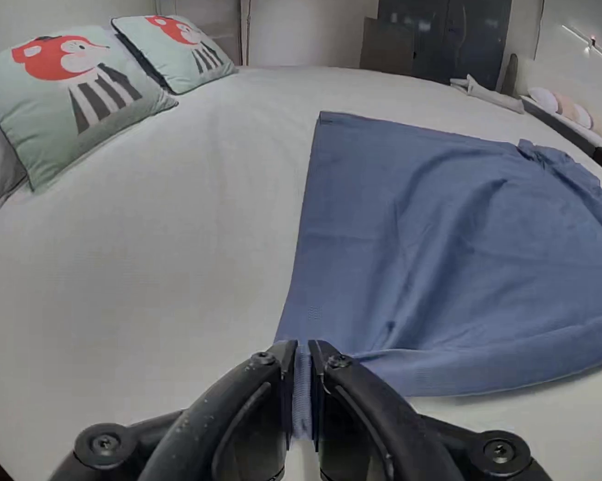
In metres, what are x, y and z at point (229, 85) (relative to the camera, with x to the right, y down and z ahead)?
(-0.228, -0.490, 0.719)

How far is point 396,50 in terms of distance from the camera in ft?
4.749

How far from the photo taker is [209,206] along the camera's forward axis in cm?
25.2

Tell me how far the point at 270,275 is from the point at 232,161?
7.43 inches

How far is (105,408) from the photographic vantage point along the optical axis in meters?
0.112

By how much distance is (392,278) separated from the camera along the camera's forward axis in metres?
0.187

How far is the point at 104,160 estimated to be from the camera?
346 millimetres

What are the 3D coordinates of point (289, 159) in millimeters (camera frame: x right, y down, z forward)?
(-14, -101, 318)

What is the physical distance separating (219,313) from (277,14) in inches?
111.54

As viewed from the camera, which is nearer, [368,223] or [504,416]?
[504,416]

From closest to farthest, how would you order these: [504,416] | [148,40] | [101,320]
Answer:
1. [504,416]
2. [101,320]
3. [148,40]

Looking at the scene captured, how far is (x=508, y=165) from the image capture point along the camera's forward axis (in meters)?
0.315

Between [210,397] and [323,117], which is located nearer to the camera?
[210,397]

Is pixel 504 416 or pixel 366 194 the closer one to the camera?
pixel 504 416

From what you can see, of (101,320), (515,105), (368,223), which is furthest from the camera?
(515,105)

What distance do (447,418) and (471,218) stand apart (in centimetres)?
18.9

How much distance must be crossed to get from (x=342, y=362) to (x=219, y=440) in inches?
1.95

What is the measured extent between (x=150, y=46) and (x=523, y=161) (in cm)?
103.4

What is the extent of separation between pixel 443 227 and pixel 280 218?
0.150 m

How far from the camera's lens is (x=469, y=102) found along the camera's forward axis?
0.717 meters

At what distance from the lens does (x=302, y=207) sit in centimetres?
24.9

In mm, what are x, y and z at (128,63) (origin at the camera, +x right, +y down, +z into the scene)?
(-406, -407, 431)

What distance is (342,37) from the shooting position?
203.2 centimetres
